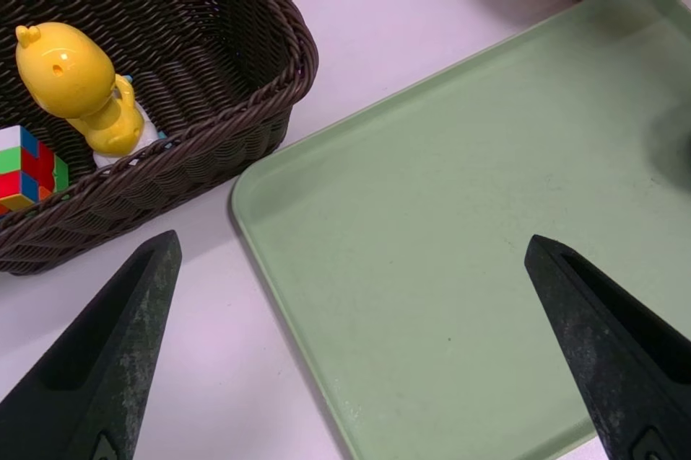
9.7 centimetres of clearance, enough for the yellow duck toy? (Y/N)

Y

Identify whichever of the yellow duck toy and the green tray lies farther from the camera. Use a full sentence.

Measured from the camera, the farther of the yellow duck toy and the green tray is the green tray.

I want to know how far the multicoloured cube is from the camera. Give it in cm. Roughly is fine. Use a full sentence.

Relative to the camera, the multicoloured cube sits at a depth of 30 centimetres.

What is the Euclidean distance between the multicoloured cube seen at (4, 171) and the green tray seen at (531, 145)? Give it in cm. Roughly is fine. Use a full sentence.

The actual distance between the multicoloured cube seen at (4, 171) and the green tray seen at (531, 145) is close to 37 centimetres.

